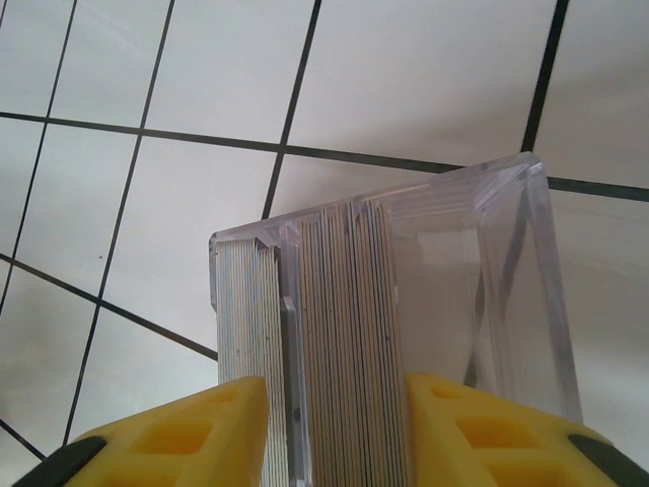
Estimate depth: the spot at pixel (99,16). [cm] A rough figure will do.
From the viewpoint of this photo, the spot at pixel (99,16) is 26 cm away.

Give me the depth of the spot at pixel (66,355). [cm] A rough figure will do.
The spot at pixel (66,355) is at a depth of 24 cm.

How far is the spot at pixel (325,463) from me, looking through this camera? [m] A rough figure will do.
Relative to the camera, the spot at pixel (325,463) sits at a depth of 0.09 m.

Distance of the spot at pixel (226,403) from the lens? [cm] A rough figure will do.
Along the camera's viewing axis, the spot at pixel (226,403) is 8 cm out.

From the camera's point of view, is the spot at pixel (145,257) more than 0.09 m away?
yes

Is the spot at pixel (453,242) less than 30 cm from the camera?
yes

